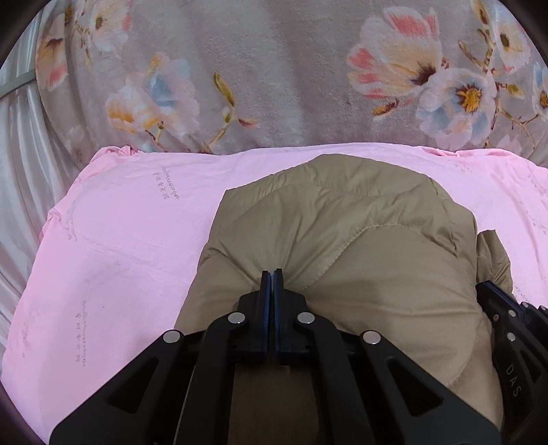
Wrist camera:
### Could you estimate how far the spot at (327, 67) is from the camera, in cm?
25.4 cm.

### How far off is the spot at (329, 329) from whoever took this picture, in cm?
6.9 cm.

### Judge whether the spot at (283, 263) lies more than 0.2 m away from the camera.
No.

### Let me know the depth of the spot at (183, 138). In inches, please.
15.6 in.

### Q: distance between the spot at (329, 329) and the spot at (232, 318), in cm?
3.8 cm.

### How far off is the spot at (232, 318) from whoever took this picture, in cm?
7.6 cm.

